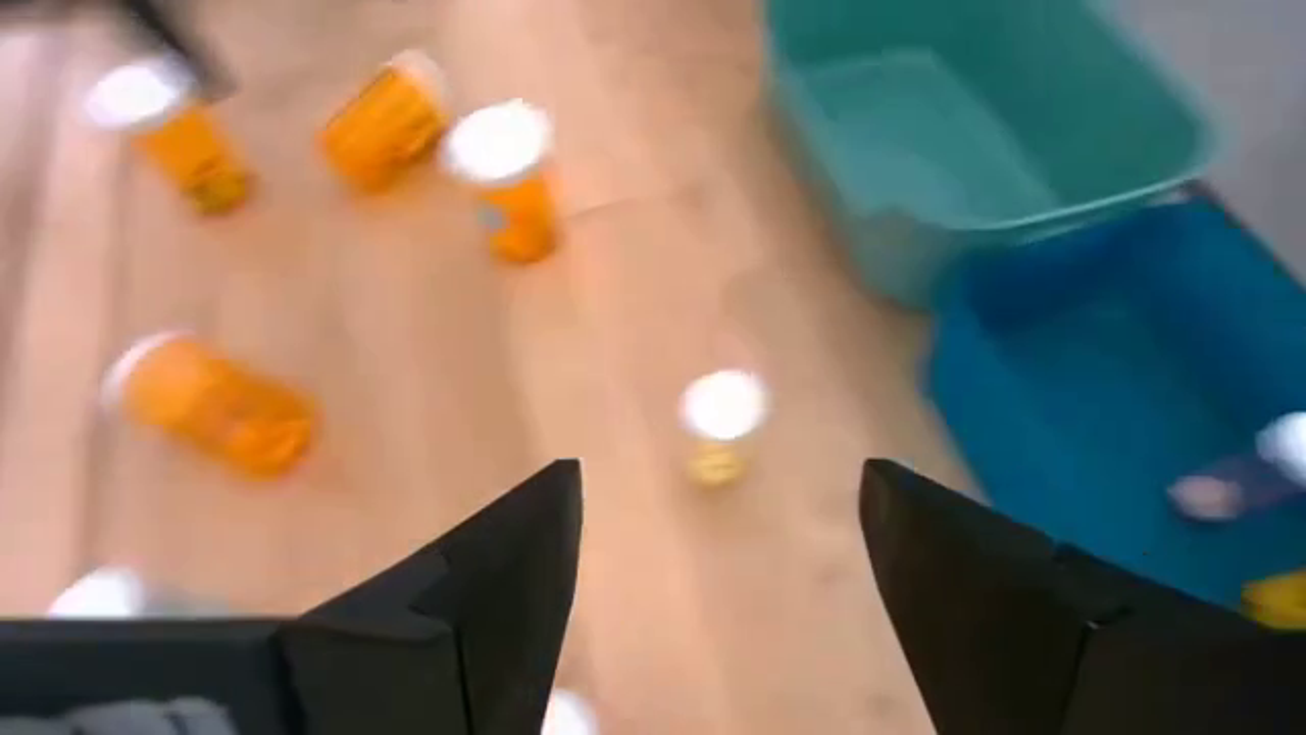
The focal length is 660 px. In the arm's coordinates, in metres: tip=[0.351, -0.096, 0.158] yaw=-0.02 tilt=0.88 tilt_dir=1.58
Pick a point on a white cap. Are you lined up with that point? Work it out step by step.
White cap: at (723, 401)
Where the gripper would land if lowered straight down: (698, 636)
Gap right in the picture ≈ 0.010 m
Gap up in the picture ≈ 0.069 m
Picture right, in the arm's axes = (cos(yaw), sin(yaw)) = (cos(-0.02), sin(-0.02)) = (1.000, -0.020)
Picture up, in the arm's axes = (-sin(yaw), cos(yaw)) = (0.020, 1.000)
Move = gap right × picture right + gap up × picture up = 0.010 × (1.000, -0.020) + 0.069 × (0.020, 1.000) = (0.011, 0.069) m
Target = tip + move = (0.351, -0.096) + (0.011, 0.069) = (0.362, -0.027) m
Length of the move = √(0.011² + 0.069²) = 0.070 m
Lined up (within 0.02 m)? 0.070 ≥ 0.02, so no
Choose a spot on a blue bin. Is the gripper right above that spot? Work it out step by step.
Blue bin: at (1117, 364)
Where the gripper would land if lowered straight down: (698, 636)
Gap right in the picture ≈ 0.199 m
Gap up in the picture ≈ 0.117 m
Picture right, in the arm's axes = (cos(yaw), sin(yaw)) = (cos(-0.02), sin(-0.02)) = (1.000, -0.020)
Picture up, in the arm's axes = (-sin(yaw), cos(yaw)) = (0.020, 1.000)
Move = gap right × picture right + gap up × picture up = 0.199 × (1.000, -0.020) + 0.117 × (0.020, 1.000) = (0.201, 0.113) m
Target = tip + move = (0.351, -0.096) + (0.201, 0.113) = (0.552, 0.017) m
Length of the move = √(0.201² + 0.113²) = 0.231 m
Lined up (within 0.02 m)? 0.231 ≥ 0.02, so no
